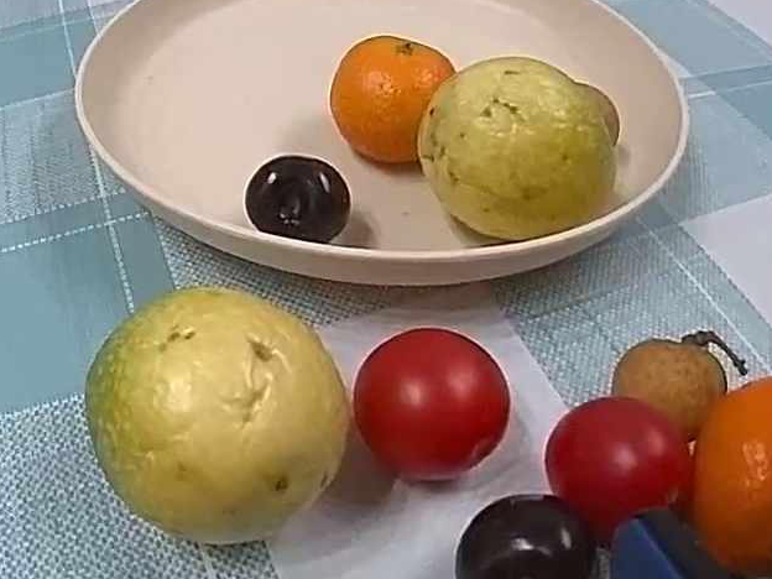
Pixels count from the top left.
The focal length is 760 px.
Q1. Let me know the depth of the cream round plate. (Unit: centimetres)
A1. 26.7 centimetres

Q2. Tell me how far into the scene the red tomato at pixel (x=432, y=401) sits, measured from the camera. (Unit: centimetres)
A2. 14.2 centimetres

Q3. Not the length, the width: how wide is the red tomato at pixel (x=432, y=401)? (Unit: centimetres)
A3. 3.0 centimetres

